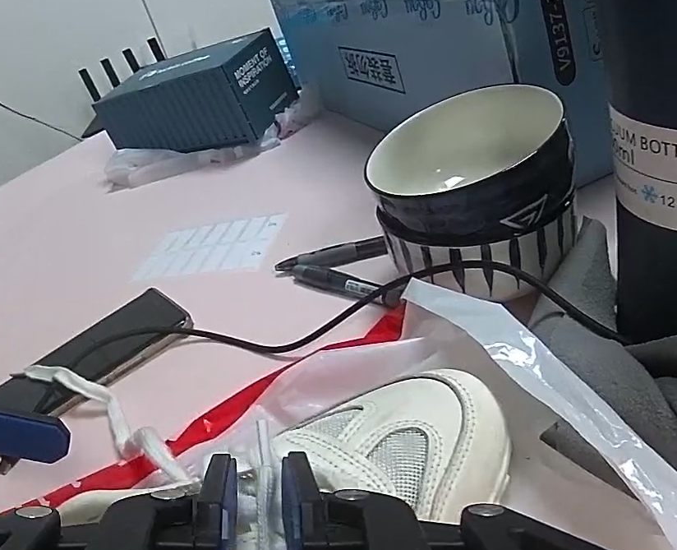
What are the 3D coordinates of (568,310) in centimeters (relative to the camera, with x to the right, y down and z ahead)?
(10.1, 1.4, 25.6)

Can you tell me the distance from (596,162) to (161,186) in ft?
1.52

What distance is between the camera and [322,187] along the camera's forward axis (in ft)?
1.76

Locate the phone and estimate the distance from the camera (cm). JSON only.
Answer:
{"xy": [122, 348], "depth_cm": 37.3}

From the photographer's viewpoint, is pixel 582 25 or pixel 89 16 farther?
pixel 89 16

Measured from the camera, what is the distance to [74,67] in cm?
181.5

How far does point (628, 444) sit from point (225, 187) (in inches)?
19.39

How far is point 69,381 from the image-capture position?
34.1 centimetres

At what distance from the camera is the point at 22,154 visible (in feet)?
5.97

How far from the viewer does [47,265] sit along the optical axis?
565mm

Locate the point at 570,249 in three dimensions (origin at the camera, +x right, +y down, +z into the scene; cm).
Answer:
(12.2, -1.5, 30.5)

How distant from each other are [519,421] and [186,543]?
0.533 ft

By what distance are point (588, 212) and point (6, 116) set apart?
191.2cm

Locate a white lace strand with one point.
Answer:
(260,512)

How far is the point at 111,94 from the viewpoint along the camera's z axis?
700mm

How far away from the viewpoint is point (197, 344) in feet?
1.22

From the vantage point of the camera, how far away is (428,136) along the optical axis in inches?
14.35

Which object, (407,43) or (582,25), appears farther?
(407,43)

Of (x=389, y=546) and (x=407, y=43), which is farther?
(x=407, y=43)
